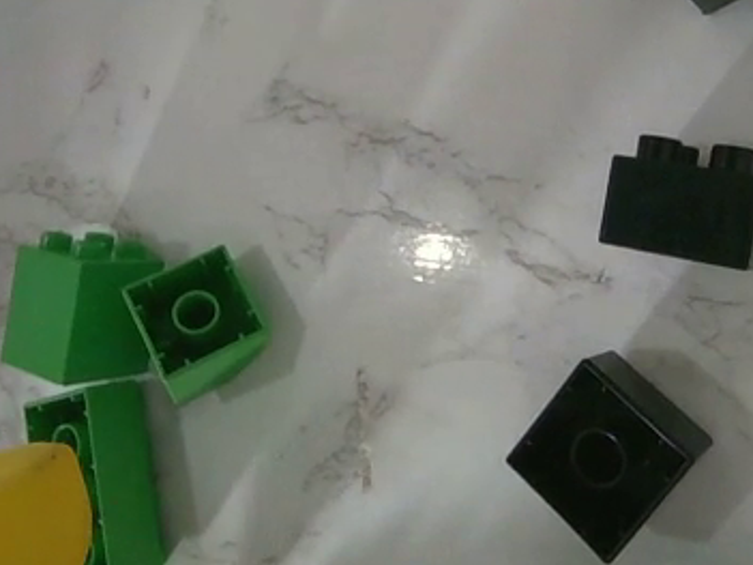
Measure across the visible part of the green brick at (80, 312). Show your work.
Physical size ≈ 4.6 cm
Edge pixels: (70, 383), (93, 234)
Apparent size = √((93 - 70)² + (383 - 234)²) = 151 px
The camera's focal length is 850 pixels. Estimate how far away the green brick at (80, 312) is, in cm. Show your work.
Depth = focal length · physical size / apparent size = 850 · 4.6 / 151 = 25.9 cm
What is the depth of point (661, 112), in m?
0.207
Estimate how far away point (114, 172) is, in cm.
29.5
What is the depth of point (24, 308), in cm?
26.2
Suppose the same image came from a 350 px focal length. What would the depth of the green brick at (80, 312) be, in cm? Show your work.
Depth = focal length · physical size / apparent size = 350 · 4.6 / 151 = 10.7 cm
